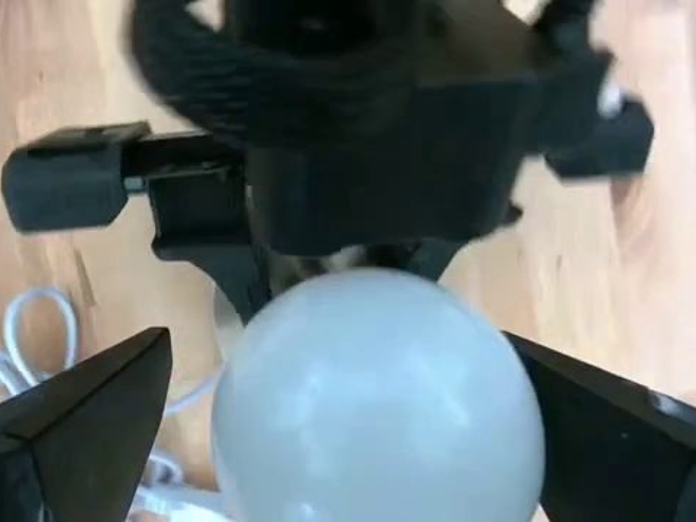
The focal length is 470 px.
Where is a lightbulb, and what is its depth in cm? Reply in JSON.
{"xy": [377, 427], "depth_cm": 7.2}
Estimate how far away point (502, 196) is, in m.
0.081
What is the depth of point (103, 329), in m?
0.217
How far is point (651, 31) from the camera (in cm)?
20.7
